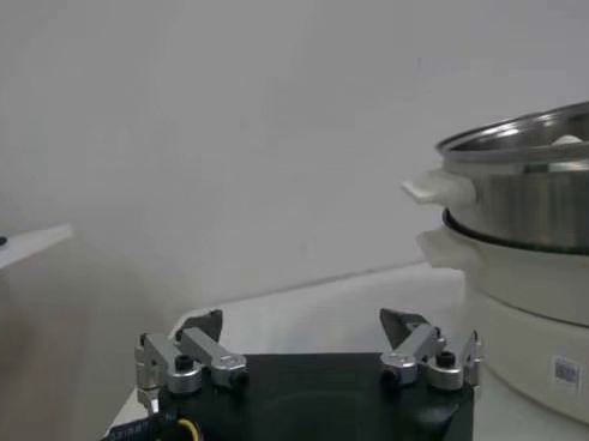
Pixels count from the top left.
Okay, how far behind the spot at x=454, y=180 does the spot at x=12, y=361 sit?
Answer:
43.7 centimeters
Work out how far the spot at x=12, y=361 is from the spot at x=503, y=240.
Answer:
90.9 centimeters
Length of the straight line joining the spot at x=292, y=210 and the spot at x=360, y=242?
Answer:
13.0 centimeters
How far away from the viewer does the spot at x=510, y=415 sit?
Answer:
32.9 centimeters
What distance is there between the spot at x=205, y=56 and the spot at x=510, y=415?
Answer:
60.4 centimeters
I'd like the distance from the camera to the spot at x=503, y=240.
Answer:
31.0 centimeters
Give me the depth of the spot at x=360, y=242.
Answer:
68.3 centimeters
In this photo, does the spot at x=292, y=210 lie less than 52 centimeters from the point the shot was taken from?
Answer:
no
